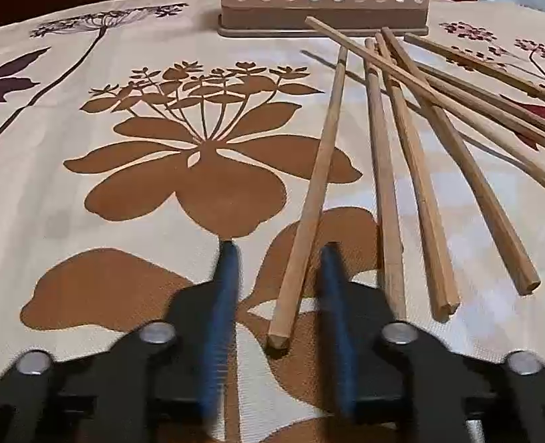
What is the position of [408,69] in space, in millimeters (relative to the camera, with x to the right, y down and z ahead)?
(88, -95, 240)

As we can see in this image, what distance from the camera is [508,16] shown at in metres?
0.397

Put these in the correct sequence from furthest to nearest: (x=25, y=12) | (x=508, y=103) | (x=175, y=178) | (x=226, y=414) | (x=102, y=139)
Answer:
(x=25, y=12) → (x=508, y=103) → (x=102, y=139) → (x=175, y=178) → (x=226, y=414)

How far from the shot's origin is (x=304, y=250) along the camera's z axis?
13.6 centimetres

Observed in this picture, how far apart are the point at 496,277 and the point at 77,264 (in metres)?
0.145

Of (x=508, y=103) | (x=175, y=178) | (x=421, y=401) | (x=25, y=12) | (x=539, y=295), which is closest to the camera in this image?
(x=421, y=401)

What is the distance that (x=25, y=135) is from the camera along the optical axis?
193 millimetres

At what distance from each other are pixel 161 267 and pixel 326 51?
0.210 m

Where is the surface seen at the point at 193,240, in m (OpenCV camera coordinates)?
(-0.027, 0.007, 0.142)

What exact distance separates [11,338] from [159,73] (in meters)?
0.193

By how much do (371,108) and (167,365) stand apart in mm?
174

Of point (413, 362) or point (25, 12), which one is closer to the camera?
point (413, 362)

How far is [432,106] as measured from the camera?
0.205 meters

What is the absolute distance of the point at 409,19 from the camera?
305 mm

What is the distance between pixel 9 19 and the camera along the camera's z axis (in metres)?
0.655

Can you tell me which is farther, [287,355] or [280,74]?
[280,74]

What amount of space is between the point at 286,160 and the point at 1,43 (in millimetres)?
343

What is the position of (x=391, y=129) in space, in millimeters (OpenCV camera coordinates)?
(61, -46, 200)

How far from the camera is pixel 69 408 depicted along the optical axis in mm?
73

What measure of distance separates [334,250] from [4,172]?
0.519 ft

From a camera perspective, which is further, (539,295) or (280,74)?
(280,74)

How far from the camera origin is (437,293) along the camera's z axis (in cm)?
12.2

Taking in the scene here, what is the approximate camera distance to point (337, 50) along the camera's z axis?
277 mm
